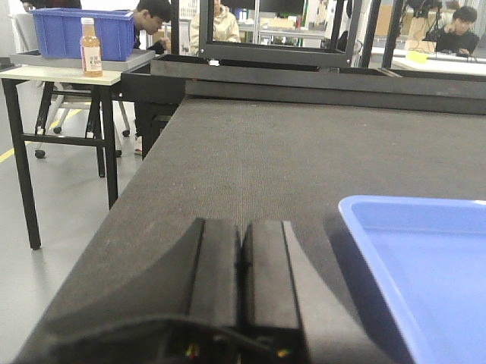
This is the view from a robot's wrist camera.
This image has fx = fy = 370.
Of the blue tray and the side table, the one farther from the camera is the side table.
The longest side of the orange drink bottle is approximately 0.18 meters.
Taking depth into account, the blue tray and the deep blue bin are 1.31 meters apart.
